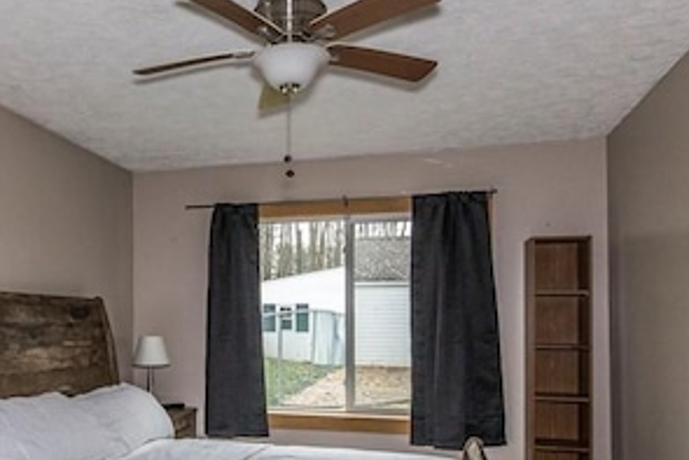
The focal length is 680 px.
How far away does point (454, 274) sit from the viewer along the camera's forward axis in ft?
15.2

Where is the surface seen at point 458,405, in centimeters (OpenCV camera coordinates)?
(71, 114, 452)

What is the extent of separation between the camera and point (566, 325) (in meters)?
4.58

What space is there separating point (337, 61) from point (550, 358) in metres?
2.82

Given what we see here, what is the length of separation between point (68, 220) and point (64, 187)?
0.68 feet

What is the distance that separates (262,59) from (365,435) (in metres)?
3.12

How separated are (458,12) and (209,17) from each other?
0.93 metres

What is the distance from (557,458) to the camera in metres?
4.44

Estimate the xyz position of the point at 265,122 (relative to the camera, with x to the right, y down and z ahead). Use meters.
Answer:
(-0.48, -0.62, 4.05)

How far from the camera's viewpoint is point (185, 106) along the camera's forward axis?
367 cm

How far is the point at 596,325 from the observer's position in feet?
15.1

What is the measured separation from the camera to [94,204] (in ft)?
14.7

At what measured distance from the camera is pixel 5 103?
347cm

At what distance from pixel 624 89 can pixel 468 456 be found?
77.3 inches

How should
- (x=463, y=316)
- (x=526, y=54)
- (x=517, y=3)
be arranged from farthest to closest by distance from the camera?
(x=463, y=316) > (x=526, y=54) > (x=517, y=3)

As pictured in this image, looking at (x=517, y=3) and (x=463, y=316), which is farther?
(x=463, y=316)

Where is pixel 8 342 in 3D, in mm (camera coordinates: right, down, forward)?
(-1679, 550, 3125)

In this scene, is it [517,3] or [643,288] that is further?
[643,288]

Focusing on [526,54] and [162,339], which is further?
[162,339]

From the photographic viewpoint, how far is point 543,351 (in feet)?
15.0

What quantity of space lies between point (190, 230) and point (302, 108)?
5.29 ft

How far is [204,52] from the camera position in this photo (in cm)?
295

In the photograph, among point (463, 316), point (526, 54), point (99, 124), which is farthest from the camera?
point (463, 316)
